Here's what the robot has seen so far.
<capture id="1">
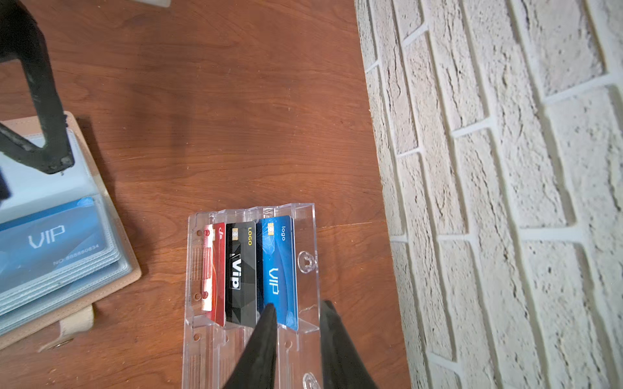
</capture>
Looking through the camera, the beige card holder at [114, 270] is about 0.189m away.
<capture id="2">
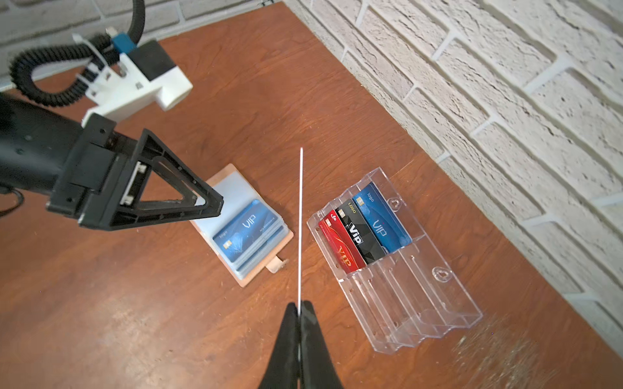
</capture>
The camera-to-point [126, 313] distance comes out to 0.289m.
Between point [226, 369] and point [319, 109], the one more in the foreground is point [226, 369].
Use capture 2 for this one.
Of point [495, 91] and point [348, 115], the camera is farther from point [348, 115].
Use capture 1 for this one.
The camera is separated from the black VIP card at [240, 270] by 0.200m.
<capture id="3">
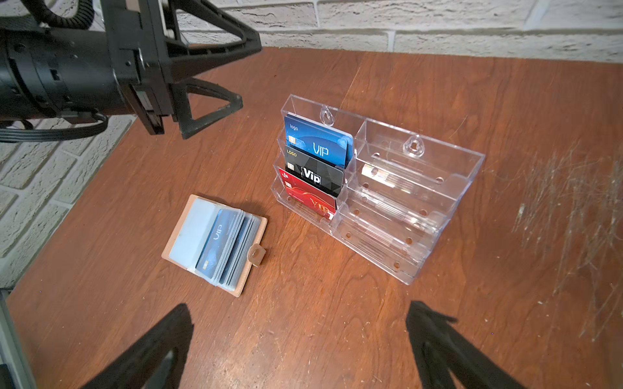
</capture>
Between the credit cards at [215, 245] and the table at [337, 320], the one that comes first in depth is the table.
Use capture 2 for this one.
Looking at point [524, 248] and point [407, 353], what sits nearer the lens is point [407, 353].
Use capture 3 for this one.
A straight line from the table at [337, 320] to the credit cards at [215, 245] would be 0.183m long.
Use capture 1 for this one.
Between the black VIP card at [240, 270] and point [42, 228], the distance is 0.159m.
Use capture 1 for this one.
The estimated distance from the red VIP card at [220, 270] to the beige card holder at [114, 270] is 0.086m.
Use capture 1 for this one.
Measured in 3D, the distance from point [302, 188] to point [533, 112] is 0.265m.
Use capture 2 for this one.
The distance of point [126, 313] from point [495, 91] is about 0.596m.
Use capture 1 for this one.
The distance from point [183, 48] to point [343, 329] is 0.327m.
